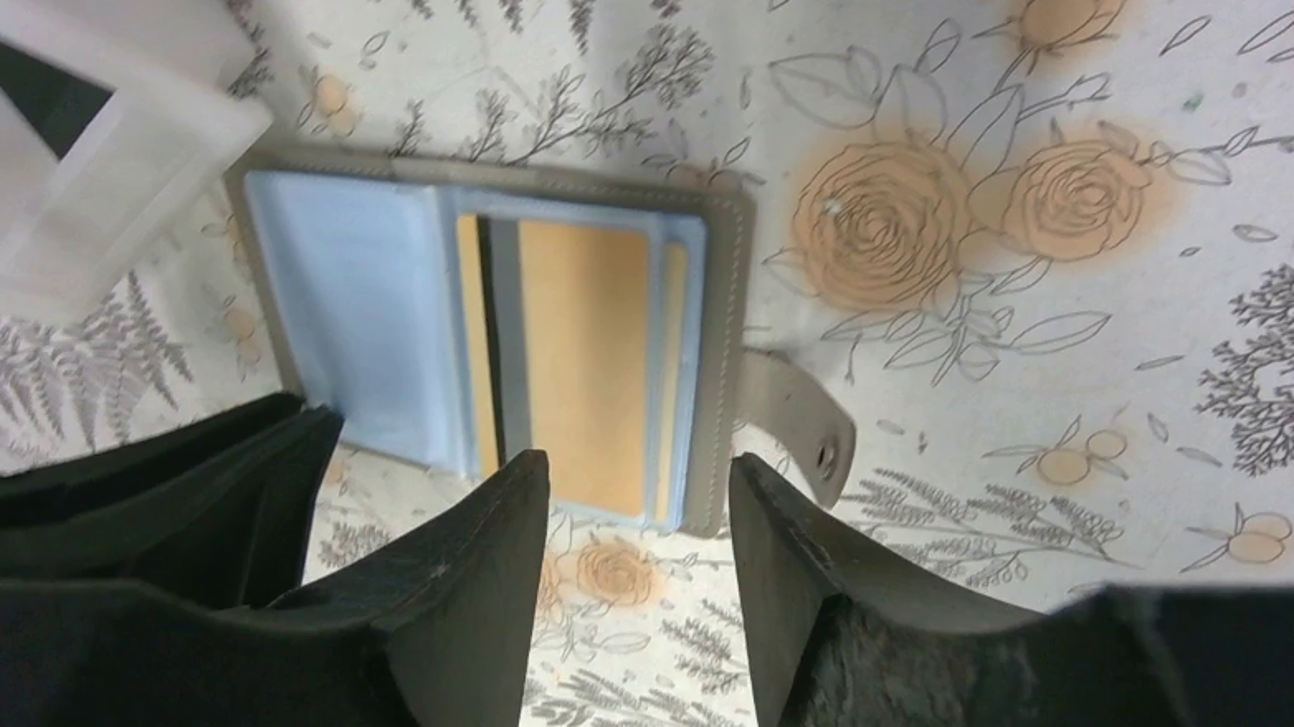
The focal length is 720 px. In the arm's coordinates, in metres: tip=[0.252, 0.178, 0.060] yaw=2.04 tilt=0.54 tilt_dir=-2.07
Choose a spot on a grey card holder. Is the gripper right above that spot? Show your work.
Grey card holder: pixel (504, 304)
Going straight down, the gripper lands at: (706, 362)
Error right in the image ≈ -0.060 m
Error up in the image ≈ 0.012 m
Image right, in the arm's axes = (cos(yaw), sin(yaw)) = (cos(2.04), sin(2.04)) = (-0.452, 0.892)
Image up, in the arm's axes = (-sin(yaw), cos(yaw)) = (-0.892, -0.452)
Move = error right × image right + error up × image up = -0.060 × (-0.452, 0.892) + 0.012 × (-0.892, -0.452) = (0.016, -0.059) m
Goal = tip + move = (0.252, 0.178) + (0.016, -0.059) = (0.268, 0.119) m
Length of the move = √(0.016² + (-0.059)²) = 0.061 m
Lined up (within 0.02 m)? 0.061 ≥ 0.02, so no
